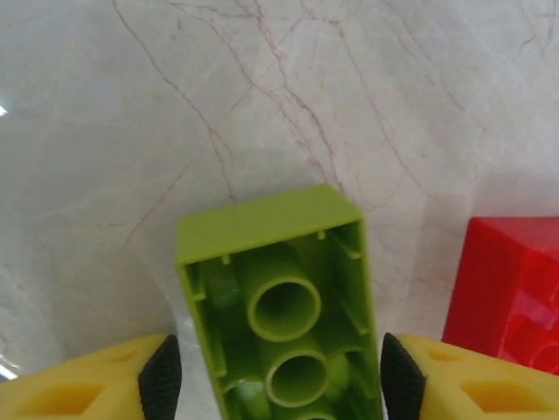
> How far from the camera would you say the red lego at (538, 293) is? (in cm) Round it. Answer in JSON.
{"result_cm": 9}
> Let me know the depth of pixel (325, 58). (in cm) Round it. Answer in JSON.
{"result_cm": 8}
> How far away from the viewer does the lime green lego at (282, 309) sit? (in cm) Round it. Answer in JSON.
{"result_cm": 8}
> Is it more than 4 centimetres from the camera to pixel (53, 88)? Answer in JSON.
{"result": true}
